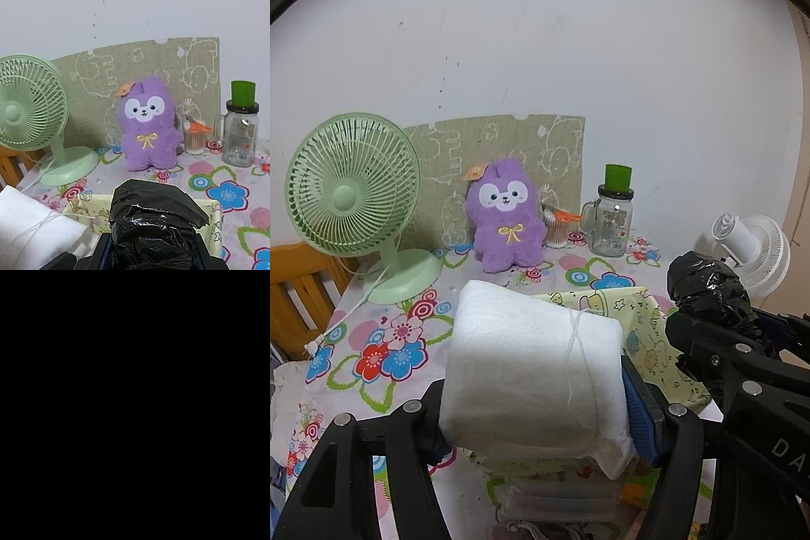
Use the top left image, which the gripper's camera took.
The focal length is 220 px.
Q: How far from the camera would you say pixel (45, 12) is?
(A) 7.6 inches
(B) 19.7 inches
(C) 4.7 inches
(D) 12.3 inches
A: (B)
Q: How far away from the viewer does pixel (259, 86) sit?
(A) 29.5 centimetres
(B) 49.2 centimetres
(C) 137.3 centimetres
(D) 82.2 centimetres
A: (B)
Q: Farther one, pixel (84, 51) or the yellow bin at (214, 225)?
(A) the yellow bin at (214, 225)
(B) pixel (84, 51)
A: (B)
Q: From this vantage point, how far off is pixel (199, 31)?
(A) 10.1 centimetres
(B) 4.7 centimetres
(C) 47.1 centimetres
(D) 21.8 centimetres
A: (C)
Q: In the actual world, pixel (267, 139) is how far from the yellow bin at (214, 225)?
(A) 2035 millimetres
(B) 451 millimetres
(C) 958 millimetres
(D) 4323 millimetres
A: (B)
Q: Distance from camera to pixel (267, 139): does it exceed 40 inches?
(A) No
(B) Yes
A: (A)
